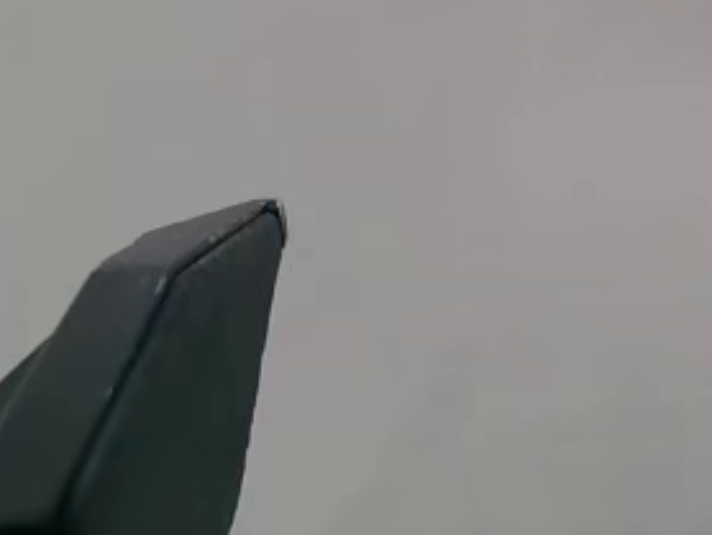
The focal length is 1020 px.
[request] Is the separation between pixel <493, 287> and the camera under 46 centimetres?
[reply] yes
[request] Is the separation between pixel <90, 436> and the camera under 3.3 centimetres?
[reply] no
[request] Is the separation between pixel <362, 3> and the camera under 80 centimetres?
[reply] yes
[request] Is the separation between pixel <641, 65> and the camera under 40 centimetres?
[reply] yes
